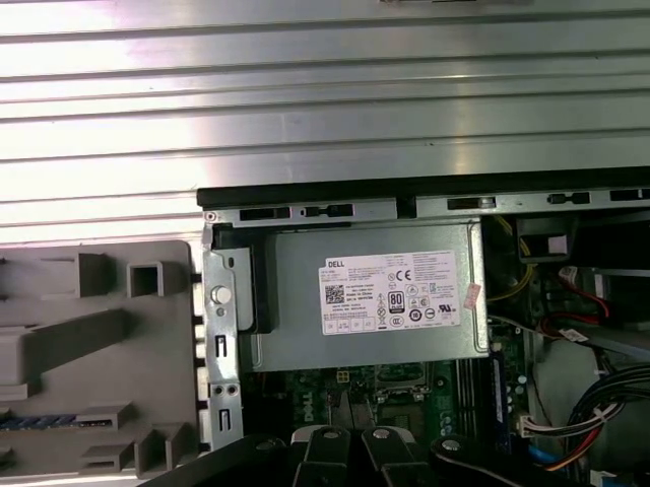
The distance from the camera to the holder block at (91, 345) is 32.0cm.
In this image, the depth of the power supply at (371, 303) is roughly 22.5cm.
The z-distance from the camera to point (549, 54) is 39.7cm.
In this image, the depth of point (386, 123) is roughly 39.1cm.
